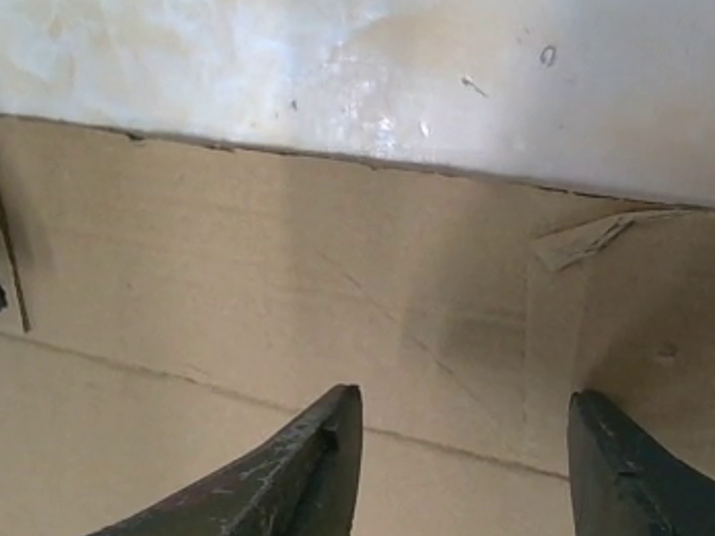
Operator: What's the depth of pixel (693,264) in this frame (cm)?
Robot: about 13.0 cm
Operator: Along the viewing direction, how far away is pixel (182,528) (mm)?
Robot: about 85 mm
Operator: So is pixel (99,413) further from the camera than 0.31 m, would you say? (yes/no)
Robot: no
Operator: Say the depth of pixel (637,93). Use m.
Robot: about 0.126 m
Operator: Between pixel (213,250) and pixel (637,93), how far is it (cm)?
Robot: about 9.8 cm
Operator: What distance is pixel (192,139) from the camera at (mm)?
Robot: about 176 mm
